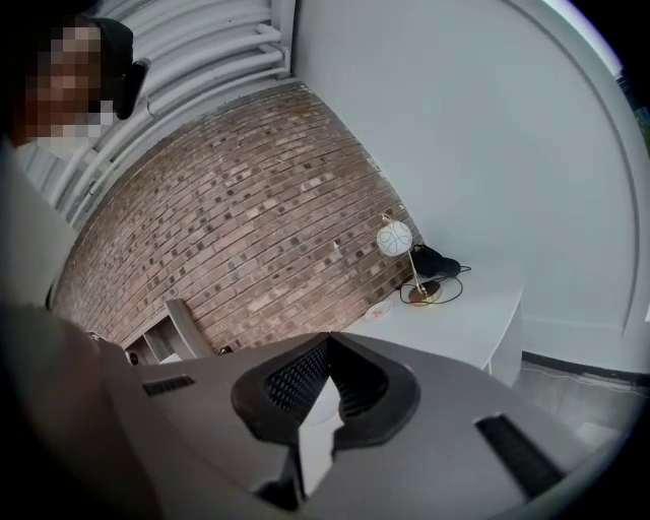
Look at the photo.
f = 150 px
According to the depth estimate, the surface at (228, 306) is 66.5 cm from the camera.
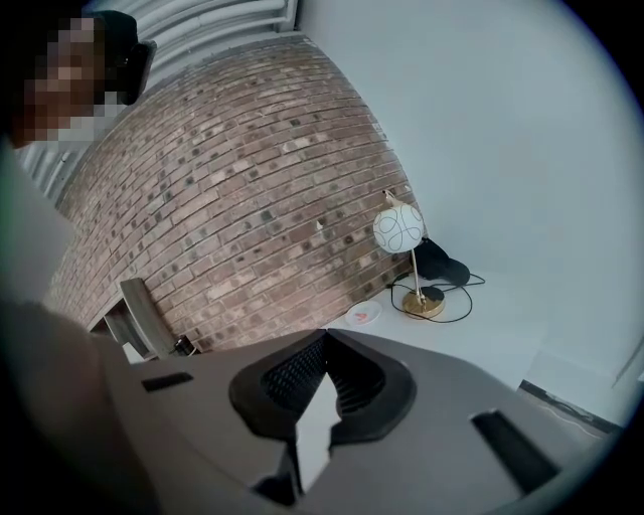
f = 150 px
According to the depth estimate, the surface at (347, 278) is 65.5 cm from the camera.
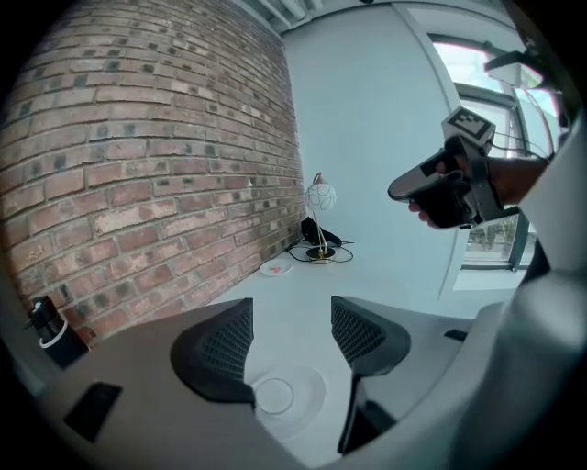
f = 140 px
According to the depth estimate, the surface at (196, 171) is 37.2 cm from the camera.
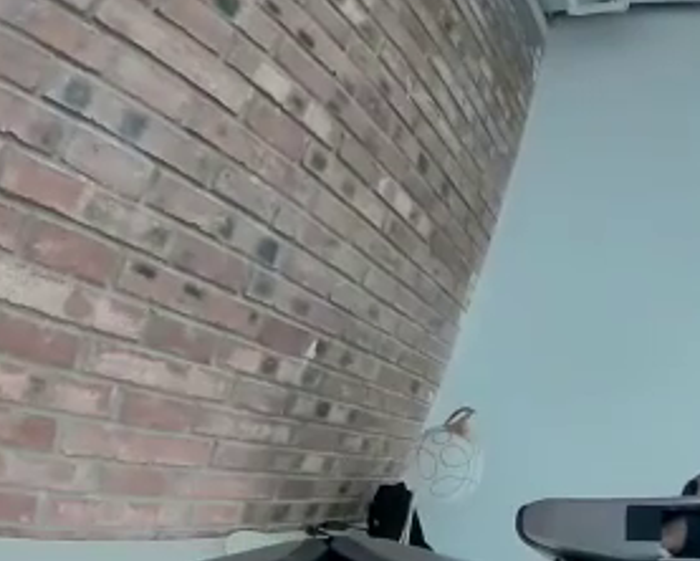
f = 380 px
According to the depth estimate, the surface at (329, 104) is 65.7 cm from the camera.
